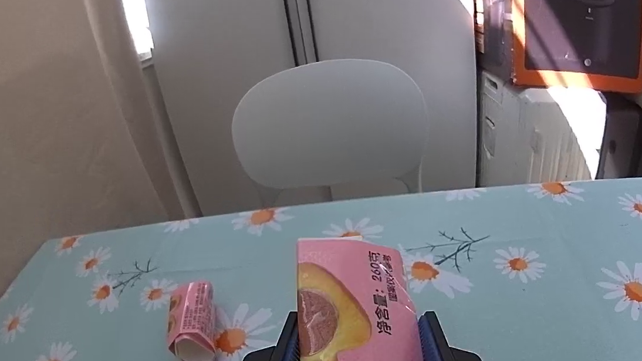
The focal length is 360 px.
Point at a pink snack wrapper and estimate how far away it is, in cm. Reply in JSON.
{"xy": [358, 335], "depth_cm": 10.8}
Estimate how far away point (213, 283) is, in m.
0.29
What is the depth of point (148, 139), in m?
0.95
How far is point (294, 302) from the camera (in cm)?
26.2
